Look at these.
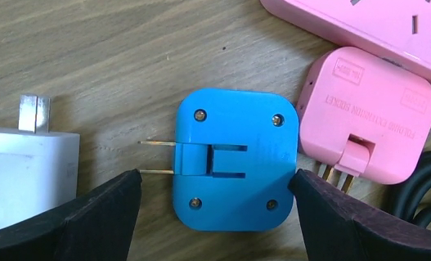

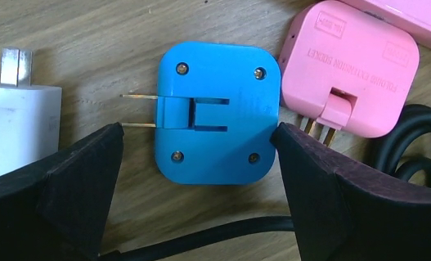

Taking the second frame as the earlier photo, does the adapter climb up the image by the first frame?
no
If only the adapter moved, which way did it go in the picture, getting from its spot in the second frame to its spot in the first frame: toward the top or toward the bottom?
toward the bottom
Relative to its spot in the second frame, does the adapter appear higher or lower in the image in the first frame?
lower
